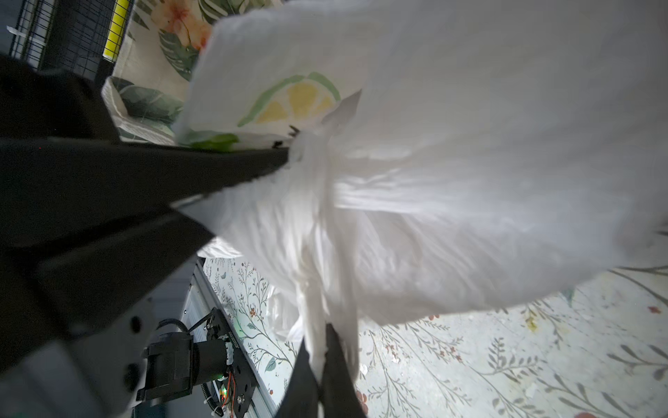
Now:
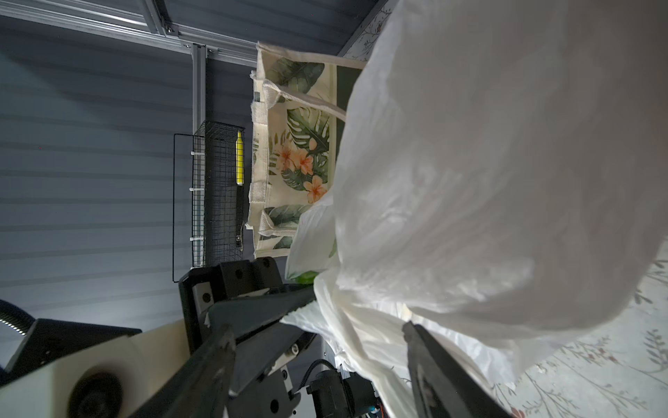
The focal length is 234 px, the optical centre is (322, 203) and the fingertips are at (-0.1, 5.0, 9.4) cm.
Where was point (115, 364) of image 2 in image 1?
out of view
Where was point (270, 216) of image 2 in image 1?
[121, 96]
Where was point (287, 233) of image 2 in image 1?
[147, 136]
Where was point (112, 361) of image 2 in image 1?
out of view
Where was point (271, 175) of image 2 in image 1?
[138, 23]
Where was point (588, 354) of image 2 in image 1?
[440, 351]
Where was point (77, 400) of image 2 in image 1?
out of view
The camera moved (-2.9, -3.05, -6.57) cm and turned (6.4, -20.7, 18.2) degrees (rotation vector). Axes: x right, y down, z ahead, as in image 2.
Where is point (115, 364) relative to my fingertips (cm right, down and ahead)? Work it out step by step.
Match in image 1: out of view, so can't triangulate
Depth by eye ~ 9.1 cm
Right of the camera ~ -8.0 cm
Down from the camera ~ 5.9 cm
From the fingertips = (right, down, depth) - fingertips = (-8.0, 5.9, 9.1) - (-0.1, 5.0, 9.4) = (-7.9, 0.9, -0.3) cm
Is that point where the fingertips would close? no
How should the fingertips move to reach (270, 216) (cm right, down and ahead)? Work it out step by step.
Match in image 1: (121, 96)
Lens distortion: small
With the camera's turn undone = (121, 96) rotated by (-6.4, 20.7, -18.2) degrees = (226, 184)
Parallax in x = 226 - 270 = -44 px
Pixels from centre = 226 - 322 = -96 px
Depth = (focal length * move right - pixels from centre * move ahead) / parallax = (234 * (-2.9) - (-96) * (-6.57)) / (-44) = (-678.6 - 630.72) / (-44) = -1309.32 / (-44) = 29.8 cm
Right of the camera = (x - centre x) * depth / focal length = (270 - 322) * 29.8 / 234 = -6.6 cm
Down from the camera = (y - centre y) * depth / focal length = (216 - 203) * 29.8 / 234 = 1.7 cm
From the fingertips = (right, down, depth) - fingertips = (-6.6, 1.7, 29.8) - (-0.1, 5.0, 9.4) = (-6.5, -3.3, 20.4) cm
Is that point where the fingertips would close? no
